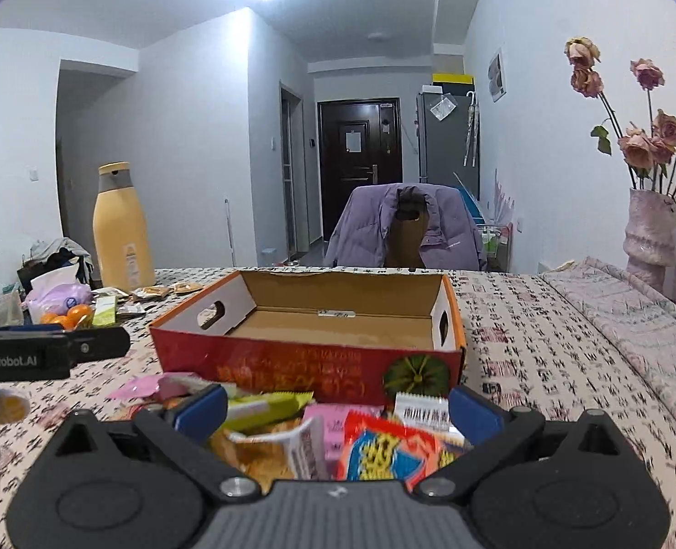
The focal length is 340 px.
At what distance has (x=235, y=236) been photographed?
116.01 inches

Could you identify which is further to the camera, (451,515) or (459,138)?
(459,138)

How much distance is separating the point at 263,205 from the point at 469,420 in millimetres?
3152

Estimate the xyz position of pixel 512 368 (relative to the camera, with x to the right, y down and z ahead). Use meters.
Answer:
(0.203, 0.104, 0.346)

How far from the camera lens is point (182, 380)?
265 mm

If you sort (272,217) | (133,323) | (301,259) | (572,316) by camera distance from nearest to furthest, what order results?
(572,316) → (133,323) → (272,217) → (301,259)

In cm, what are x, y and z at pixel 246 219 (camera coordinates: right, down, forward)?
(-80.0, -49.3, 288.9)

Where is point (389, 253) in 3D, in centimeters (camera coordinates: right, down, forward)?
(19.8, -8.1, 131.4)

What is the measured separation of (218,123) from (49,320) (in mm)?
2705

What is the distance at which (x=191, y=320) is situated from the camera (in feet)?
1.31

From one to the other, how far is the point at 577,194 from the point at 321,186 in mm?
4120

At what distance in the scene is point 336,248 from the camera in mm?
1358

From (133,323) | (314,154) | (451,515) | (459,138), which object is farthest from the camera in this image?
(314,154)

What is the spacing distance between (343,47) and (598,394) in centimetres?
451.9

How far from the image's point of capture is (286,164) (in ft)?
12.32

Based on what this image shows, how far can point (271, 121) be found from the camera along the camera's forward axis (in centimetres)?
314.9

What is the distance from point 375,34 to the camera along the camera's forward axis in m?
3.21

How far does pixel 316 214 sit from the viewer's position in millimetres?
4798

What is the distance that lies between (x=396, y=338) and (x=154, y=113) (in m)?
3.41

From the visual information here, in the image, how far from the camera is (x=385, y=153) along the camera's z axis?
4.60 meters

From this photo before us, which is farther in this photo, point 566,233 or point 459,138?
point 459,138

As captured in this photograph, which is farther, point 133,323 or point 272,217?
point 272,217

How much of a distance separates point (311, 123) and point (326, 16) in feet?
5.80
